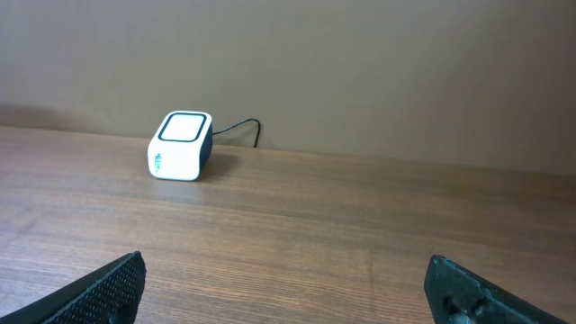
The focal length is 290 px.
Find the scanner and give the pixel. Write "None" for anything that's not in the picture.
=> (x=180, y=143)
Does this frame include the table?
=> Yes
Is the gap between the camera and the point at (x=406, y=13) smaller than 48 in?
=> Yes
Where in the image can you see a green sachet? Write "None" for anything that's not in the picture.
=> None
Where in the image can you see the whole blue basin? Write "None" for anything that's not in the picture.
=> None
